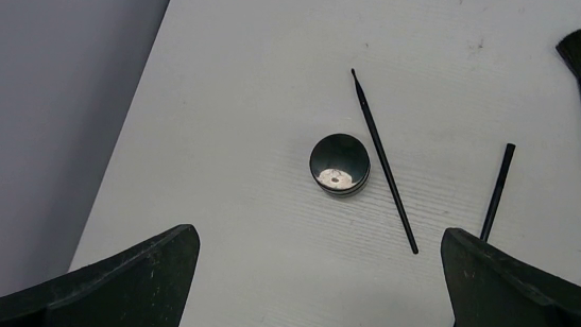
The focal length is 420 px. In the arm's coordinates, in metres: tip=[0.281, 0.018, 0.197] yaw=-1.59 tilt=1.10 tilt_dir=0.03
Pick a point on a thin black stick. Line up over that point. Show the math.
Thin black stick: at (358, 88)
Going straight down, the gripper lands at: (348, 258)
Gap right in the picture ~ 0.009 m
Gap up in the picture ~ 0.141 m
Picture right, in the arm's axes = (cos(yaw), sin(yaw)) = (cos(-1.59), sin(-1.59)) = (-0.019, -1.000)
Picture up, in the arm's axes = (-sin(yaw), cos(yaw)) = (1.000, -0.019)
Move = gap right * picture right + gap up * picture up = 0.009 * (-0.019, -1.000) + 0.141 * (1.000, -0.019) = (0.141, -0.012) m
Goal = tip + move = (0.281, 0.018) + (0.141, -0.012) = (0.422, 0.006) m
Length of the move = sqrt(0.141**2 + (-0.012)**2) = 0.142 m
Already lined up (within 0.02 m)? 0.142 >= 0.02, so no
